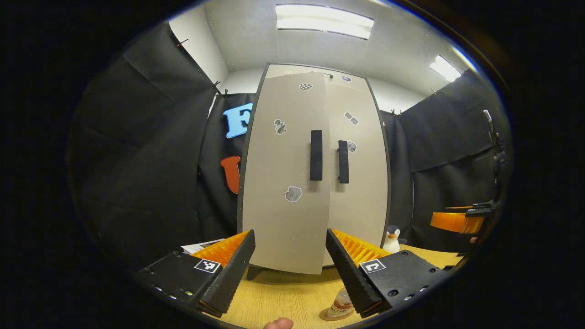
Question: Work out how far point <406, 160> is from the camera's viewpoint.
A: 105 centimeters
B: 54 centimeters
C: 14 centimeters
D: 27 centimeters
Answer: A: 105 centimeters

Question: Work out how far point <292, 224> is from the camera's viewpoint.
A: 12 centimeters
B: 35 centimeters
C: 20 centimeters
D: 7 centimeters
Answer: B: 35 centimeters

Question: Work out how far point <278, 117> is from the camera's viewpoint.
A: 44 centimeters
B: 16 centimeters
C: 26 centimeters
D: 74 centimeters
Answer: A: 44 centimeters

